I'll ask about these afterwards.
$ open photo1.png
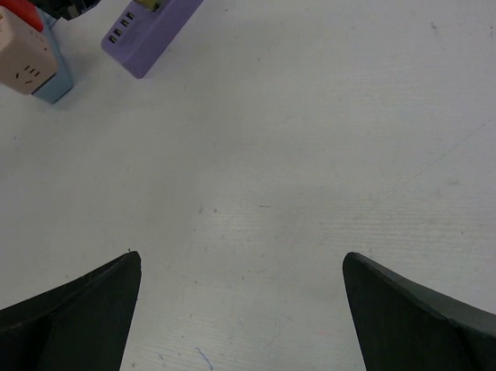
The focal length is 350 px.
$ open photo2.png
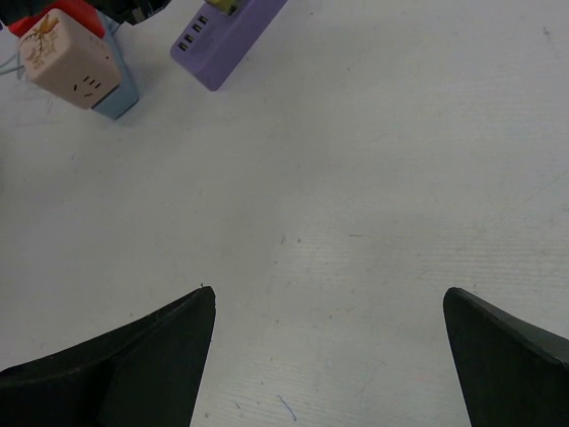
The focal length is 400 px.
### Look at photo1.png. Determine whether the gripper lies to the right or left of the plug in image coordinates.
Right

